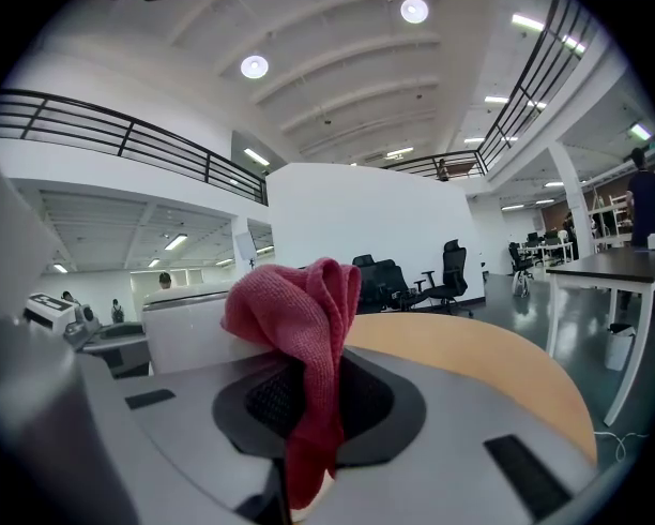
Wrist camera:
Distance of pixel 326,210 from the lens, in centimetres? Pixel 326,210 is at a depth of 310.0 centimetres.
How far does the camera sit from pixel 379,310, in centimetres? Along the camera's viewing axis, pixel 379,310 is 206.4 centimetres out.
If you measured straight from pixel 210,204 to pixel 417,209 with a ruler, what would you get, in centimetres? The distance separating pixel 210,204 and pixel 417,209 is roughly 354.8 centimetres.
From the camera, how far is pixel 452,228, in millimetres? The depth of pixel 452,228 is 2414 millimetres.
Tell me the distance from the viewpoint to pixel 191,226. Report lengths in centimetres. In this image, the depth of pixel 191,226 is roughly 294.0 centimetres.
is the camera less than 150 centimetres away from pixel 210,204 No
